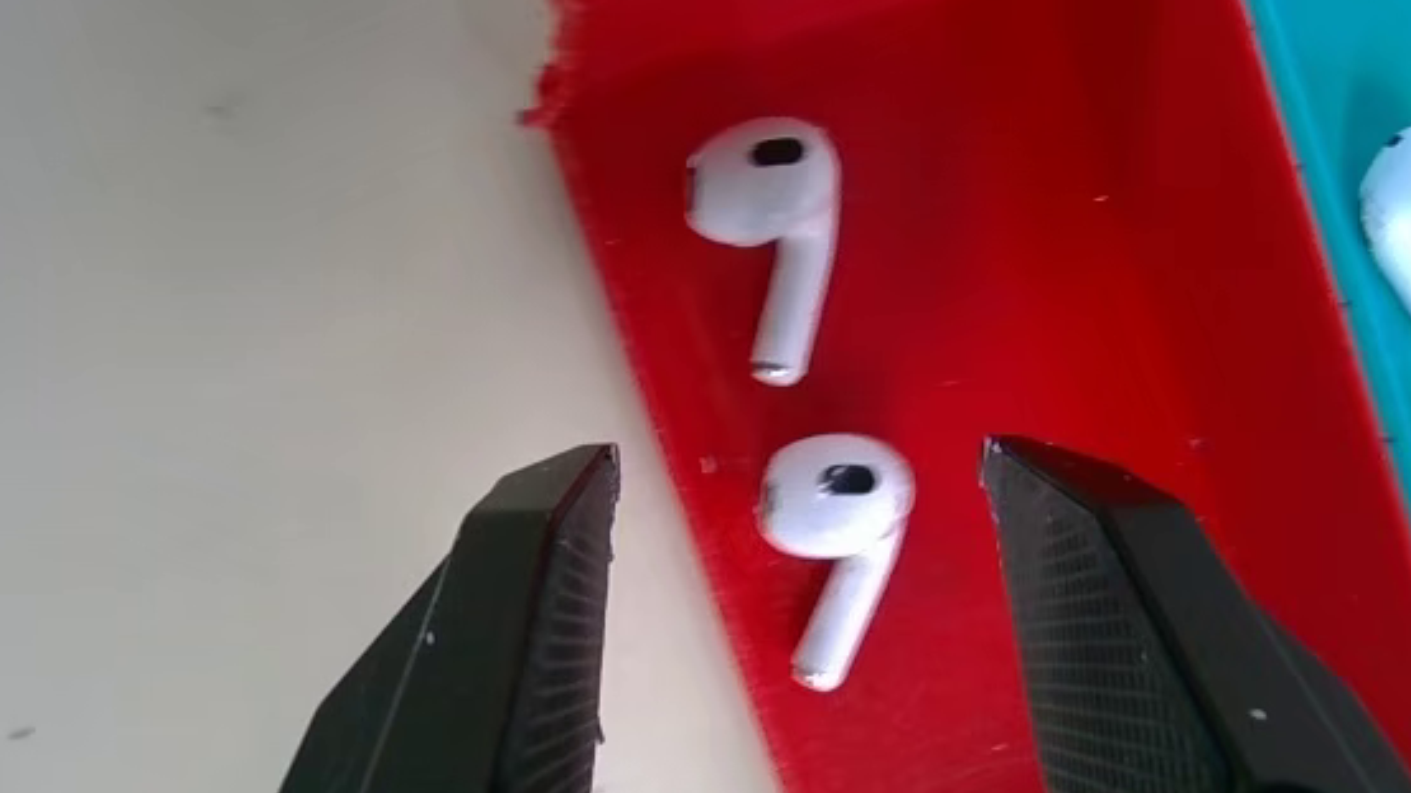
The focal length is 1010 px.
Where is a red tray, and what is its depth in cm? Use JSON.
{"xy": [1081, 257], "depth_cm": 15.2}
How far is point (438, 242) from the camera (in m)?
0.13
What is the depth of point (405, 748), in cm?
6.2
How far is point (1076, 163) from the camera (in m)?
0.15
